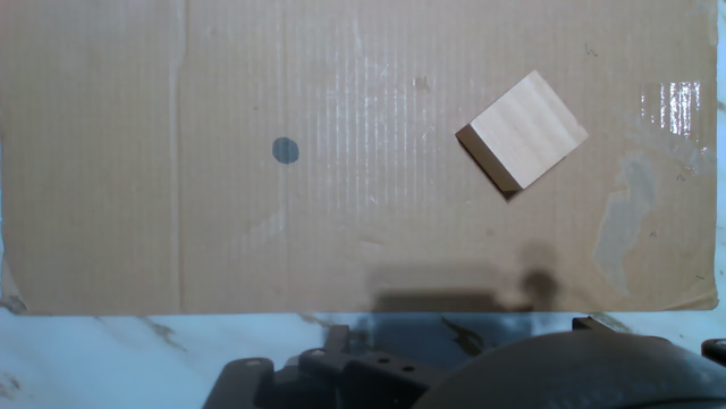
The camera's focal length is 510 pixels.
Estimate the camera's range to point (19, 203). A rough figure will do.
16 in
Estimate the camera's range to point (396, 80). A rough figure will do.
16 in
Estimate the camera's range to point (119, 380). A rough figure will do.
17 in
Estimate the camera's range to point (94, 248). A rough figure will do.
16 in
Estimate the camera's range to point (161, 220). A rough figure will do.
16 in
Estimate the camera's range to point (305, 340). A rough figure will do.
17 in
